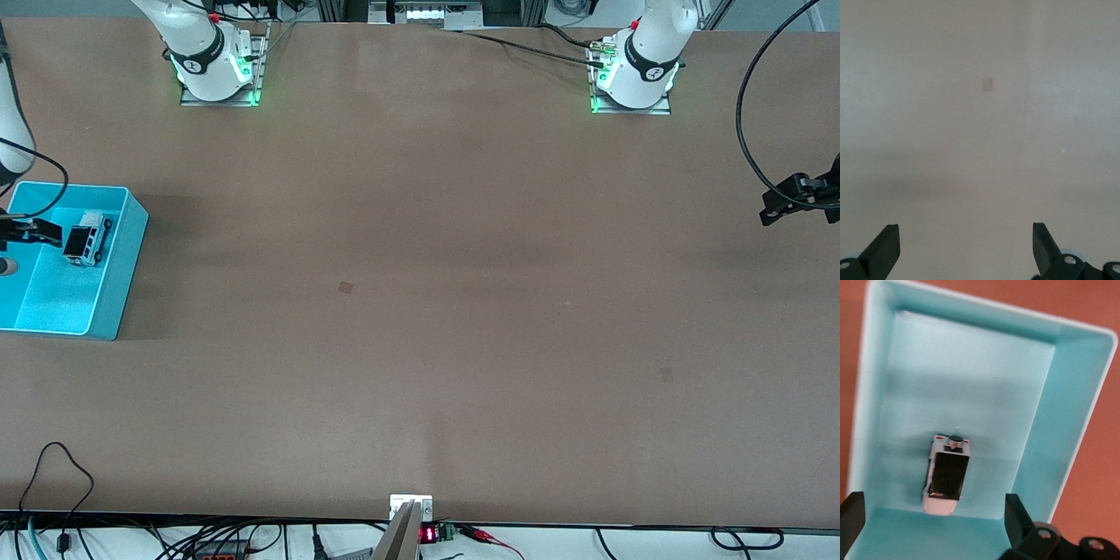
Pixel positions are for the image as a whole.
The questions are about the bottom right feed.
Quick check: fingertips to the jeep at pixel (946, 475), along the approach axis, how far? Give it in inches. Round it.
Approx. 6 in.
